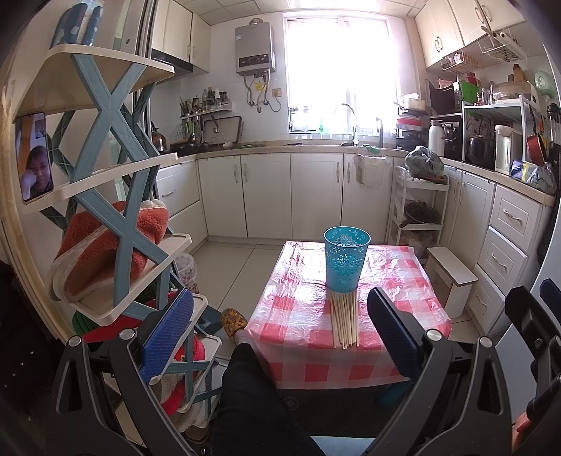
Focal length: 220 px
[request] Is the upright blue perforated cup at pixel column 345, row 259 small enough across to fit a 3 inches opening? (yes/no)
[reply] no
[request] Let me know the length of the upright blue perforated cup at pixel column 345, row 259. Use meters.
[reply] I'd say 0.196 meters.
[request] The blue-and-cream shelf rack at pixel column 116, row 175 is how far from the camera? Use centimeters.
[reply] About 20.5 centimeters.
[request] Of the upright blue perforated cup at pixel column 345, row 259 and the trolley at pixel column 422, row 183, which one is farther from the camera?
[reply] The trolley, by depth.
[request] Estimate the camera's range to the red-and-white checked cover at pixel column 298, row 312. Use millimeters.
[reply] The red-and-white checked cover at pixel column 298, row 312 sits about 524 millimeters away.
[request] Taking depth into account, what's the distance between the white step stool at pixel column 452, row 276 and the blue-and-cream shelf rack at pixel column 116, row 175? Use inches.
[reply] My estimate is 49.7 inches.
